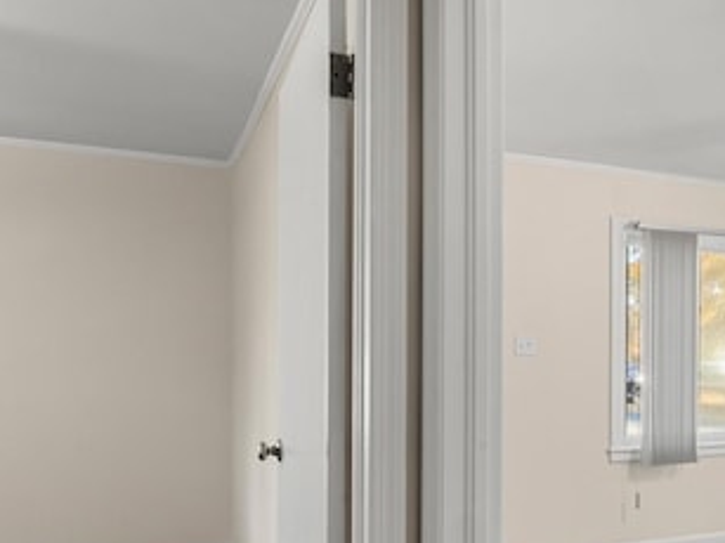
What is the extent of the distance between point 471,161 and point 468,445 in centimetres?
51

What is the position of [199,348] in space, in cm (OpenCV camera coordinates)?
(-91, 46, 451)

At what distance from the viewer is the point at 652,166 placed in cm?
431

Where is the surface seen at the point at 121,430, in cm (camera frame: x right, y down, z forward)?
(-131, 91, 438)

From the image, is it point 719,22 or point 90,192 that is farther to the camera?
point 90,192

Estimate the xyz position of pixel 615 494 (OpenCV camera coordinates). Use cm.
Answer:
(152, 134, 418)

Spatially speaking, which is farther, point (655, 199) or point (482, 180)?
point (655, 199)

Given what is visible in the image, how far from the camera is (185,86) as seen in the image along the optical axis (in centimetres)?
336

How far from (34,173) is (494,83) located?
11.8ft

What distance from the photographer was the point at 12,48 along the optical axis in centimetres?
310

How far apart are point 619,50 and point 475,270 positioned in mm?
1807

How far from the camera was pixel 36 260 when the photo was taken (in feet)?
14.3

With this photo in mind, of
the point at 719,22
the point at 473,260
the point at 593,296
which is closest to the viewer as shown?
the point at 473,260

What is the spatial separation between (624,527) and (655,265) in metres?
1.61

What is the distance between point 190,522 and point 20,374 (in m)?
1.21

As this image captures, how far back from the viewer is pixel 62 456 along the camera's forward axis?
4293mm

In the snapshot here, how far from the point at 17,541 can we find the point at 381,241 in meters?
3.67

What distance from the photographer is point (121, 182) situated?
14.7 feet

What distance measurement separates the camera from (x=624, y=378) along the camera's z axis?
428cm

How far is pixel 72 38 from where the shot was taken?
2.96m

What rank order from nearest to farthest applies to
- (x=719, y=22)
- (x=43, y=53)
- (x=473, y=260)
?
(x=473, y=260)
(x=719, y=22)
(x=43, y=53)

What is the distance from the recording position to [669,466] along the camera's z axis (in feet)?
14.1
